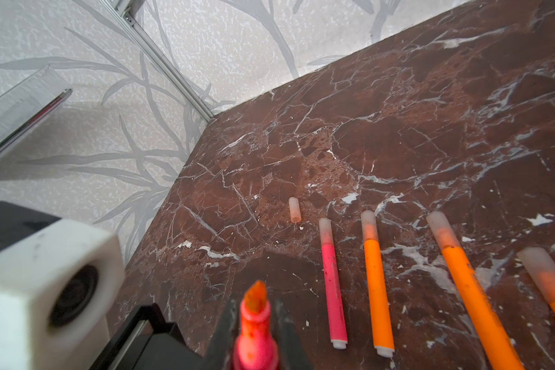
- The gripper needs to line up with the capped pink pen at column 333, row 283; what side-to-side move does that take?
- right 92mm
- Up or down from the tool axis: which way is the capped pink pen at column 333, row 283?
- down
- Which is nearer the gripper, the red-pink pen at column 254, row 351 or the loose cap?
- the red-pink pen
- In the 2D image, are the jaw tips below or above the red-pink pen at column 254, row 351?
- above
